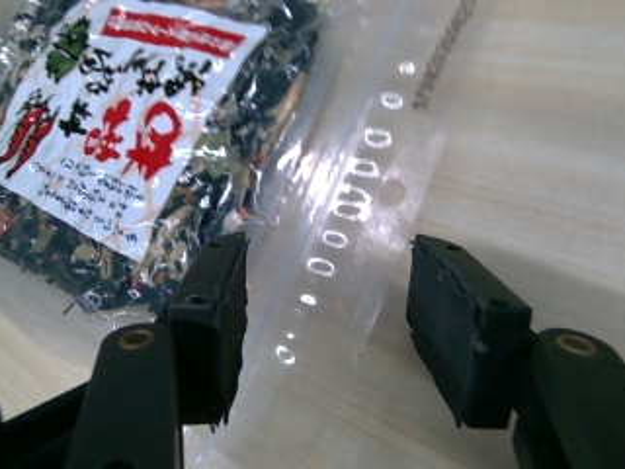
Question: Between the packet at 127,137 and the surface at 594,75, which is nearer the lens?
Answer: The surface at 594,75, it seems.

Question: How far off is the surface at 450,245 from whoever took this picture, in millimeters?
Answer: It's 93 millimeters away.

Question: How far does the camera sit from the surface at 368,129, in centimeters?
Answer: I'd estimate 14.4 centimeters.

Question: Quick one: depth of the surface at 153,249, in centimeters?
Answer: Approximately 14.1 centimeters.

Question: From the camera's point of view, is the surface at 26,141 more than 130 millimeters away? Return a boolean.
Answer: true

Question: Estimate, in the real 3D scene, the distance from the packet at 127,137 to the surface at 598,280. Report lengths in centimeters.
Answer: My estimate is 15.7 centimeters.

